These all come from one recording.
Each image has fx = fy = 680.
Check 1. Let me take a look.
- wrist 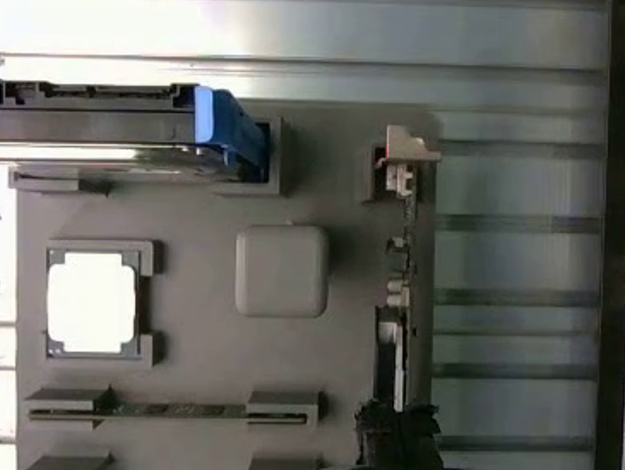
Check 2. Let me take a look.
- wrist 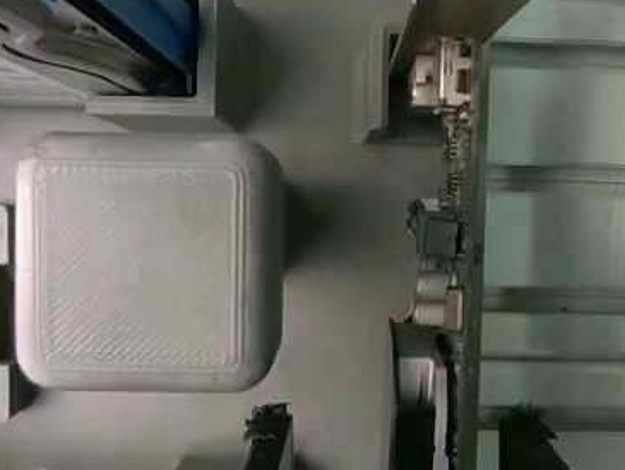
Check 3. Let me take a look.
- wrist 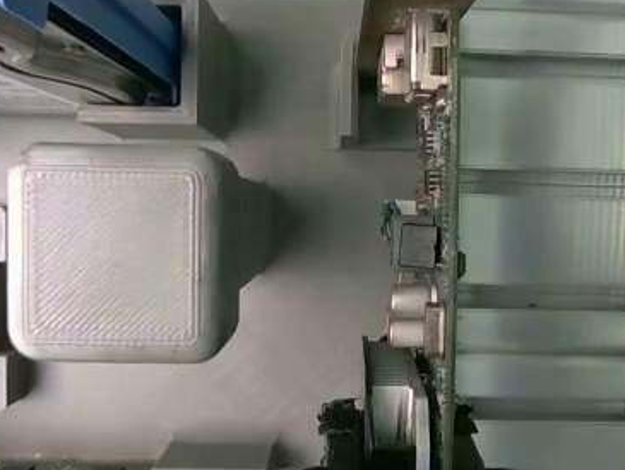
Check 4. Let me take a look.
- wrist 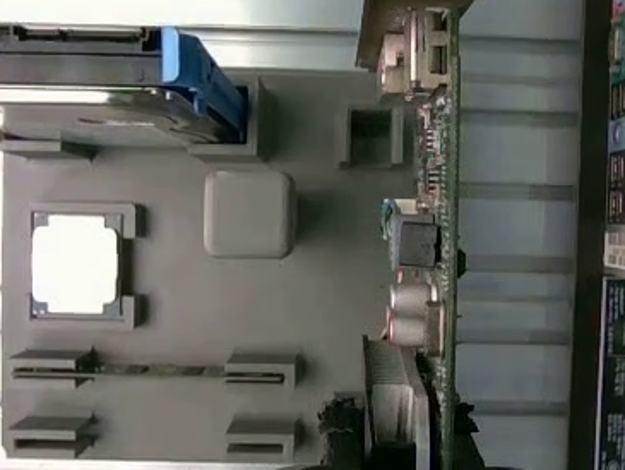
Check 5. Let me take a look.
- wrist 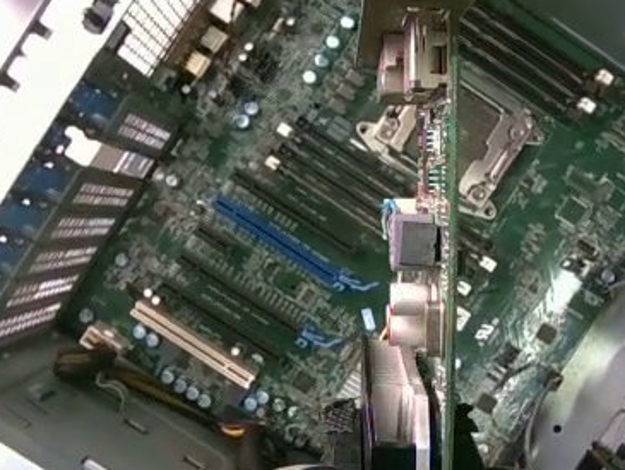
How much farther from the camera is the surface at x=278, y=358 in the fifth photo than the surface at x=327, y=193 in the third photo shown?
7.6 inches
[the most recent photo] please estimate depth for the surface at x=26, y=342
15.3 inches
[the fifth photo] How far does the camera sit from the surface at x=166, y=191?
16.9 inches
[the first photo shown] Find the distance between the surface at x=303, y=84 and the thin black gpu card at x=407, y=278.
5.3 inches
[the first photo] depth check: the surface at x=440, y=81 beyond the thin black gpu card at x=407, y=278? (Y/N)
Y
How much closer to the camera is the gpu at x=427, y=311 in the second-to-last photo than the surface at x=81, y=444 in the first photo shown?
8.7 inches
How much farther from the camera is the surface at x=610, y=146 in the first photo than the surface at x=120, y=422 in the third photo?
4.0 inches
